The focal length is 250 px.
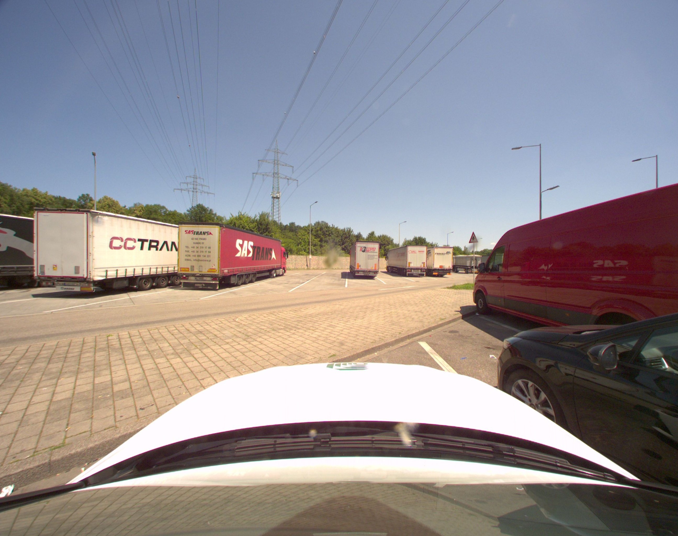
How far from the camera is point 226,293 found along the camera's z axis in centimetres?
1431

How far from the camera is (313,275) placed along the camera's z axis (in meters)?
32.0

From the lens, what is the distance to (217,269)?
49.6ft

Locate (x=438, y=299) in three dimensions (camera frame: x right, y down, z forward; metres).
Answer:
(3.88, 1.34, 10.45)

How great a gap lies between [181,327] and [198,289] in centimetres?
1127

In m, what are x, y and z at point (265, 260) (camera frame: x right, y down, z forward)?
(-7.15, -0.53, 23.32)

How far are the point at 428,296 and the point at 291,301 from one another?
6.18 meters

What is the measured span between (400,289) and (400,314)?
30.3 feet

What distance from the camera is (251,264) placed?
1983 centimetres

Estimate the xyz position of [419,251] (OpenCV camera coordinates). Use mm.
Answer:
(9507, -1873, 31908)

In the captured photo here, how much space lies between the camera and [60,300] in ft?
36.8

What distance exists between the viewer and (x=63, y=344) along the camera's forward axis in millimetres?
4491

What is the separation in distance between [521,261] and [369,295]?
300 inches

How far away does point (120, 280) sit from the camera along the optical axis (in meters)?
12.9

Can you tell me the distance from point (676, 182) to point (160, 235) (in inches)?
780

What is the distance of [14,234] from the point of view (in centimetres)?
1363

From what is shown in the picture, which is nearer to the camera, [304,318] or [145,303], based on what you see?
[304,318]

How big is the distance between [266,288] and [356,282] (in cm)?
908

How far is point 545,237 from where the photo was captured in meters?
5.29

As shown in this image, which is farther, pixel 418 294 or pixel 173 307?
pixel 418 294

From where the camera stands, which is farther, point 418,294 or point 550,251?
point 418,294

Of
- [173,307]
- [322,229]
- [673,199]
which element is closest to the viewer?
[673,199]

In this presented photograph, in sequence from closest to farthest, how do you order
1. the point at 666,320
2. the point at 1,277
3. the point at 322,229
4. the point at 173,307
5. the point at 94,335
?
the point at 666,320, the point at 94,335, the point at 173,307, the point at 1,277, the point at 322,229
